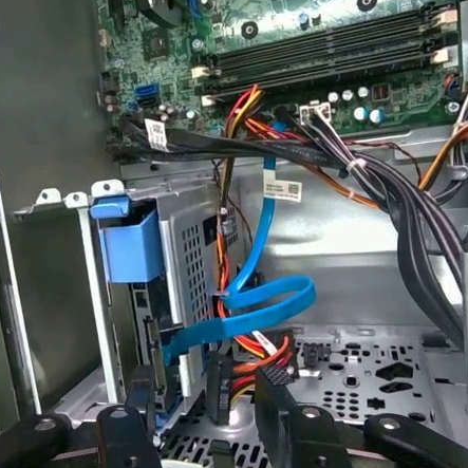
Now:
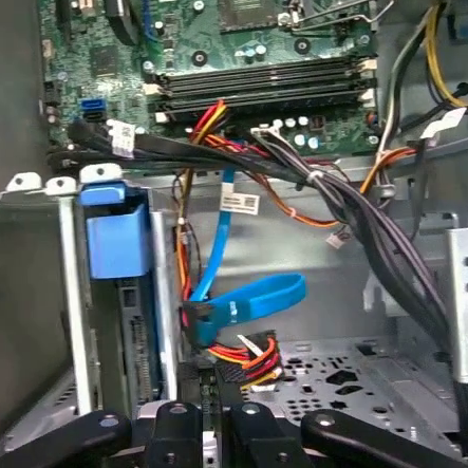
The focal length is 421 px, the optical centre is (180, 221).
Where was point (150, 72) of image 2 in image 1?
[199, 51]
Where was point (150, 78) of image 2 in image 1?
[196, 60]
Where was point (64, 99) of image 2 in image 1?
[122, 86]
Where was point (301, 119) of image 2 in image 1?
[361, 90]
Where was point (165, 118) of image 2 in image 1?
[210, 102]
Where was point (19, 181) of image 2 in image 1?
[45, 195]
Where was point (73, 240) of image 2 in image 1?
[92, 246]
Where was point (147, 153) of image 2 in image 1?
[180, 147]
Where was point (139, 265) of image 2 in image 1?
[146, 272]
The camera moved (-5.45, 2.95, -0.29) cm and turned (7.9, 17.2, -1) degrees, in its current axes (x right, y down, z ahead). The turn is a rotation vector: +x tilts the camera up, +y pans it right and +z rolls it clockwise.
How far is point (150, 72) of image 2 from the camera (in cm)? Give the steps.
Same point in image 1: (199, 51)
Lens distortion: small
With the camera's turn undone = (199, 51) rotated by (-7.9, -17.2, 1) degrees = (75, 111)
Parallax in x = 75 − 150 = -75 px
Pixels from centre = 75 − 180 = -105 px
Depth = (focal length × move right − pixels from centre × move ahead) ÷ parallax = (421 × (-5.45) − (-105) × (-0.29)) ÷ (-75) = (-2294.45 − 30.45) ÷ (-75) = -2324.9 ÷ (-75) = 31.0 cm
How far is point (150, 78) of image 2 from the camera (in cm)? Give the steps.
Same point in image 1: (196, 60)
Lens distortion: small
With the camera's turn undone = (196, 60) rotated by (-7.9, -17.2, 1) degrees = (71, 119)
Parallax in x = 71 − 150 = -79 px
Pixels from centre = 71 − 180 = -109 px
Depth = (focal length × move right − pixels from centre × move ahead) ÷ parallax = (421 × (-5.45) − (-109) × (-0.29)) ÷ (-79) = (-2294.45 − 31.61) ÷ (-79) = -2326.06 ÷ (-79) = 29.4 cm
